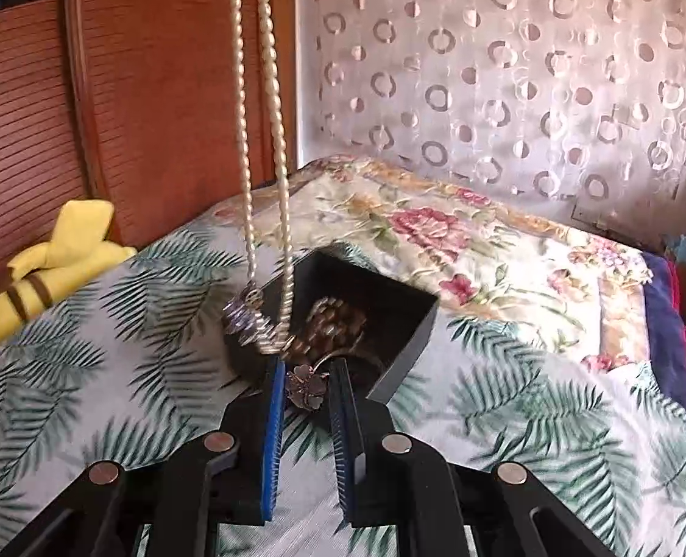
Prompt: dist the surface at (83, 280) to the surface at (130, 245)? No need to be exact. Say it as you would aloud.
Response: Thirty-nine centimetres.

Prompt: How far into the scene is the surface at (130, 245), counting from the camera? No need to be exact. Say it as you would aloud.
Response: Ninety-four centimetres.

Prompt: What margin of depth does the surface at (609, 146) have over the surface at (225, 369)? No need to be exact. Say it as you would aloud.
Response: One hundred sixteen centimetres.

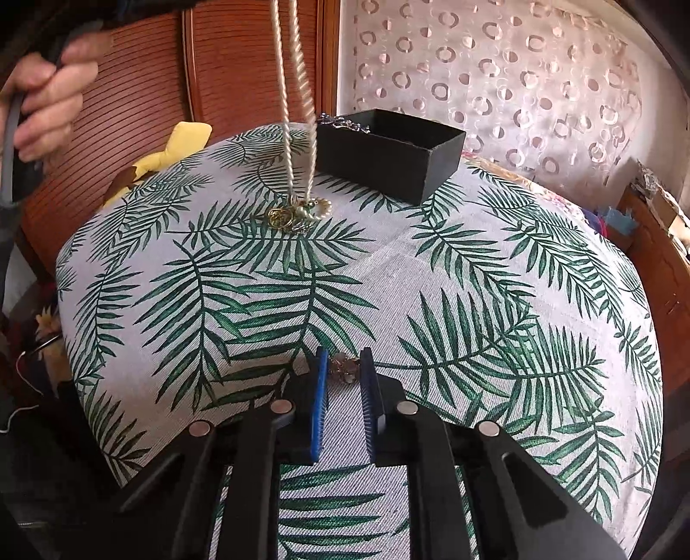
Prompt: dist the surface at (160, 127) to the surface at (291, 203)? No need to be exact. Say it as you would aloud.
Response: Eighty-three centimetres.

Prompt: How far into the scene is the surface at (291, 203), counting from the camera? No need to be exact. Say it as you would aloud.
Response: Twenty-one centimetres.

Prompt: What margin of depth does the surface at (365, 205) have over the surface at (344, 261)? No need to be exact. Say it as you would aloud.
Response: Five centimetres.

